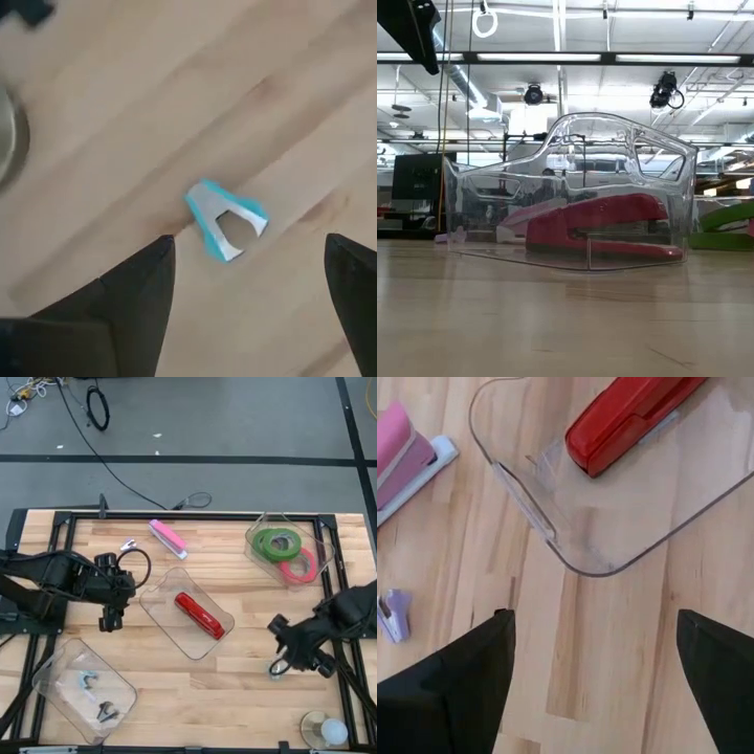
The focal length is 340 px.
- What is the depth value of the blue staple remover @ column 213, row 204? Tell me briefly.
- 22.5 cm, roughly.
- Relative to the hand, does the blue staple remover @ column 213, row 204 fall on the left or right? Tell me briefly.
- Left, no doubt.
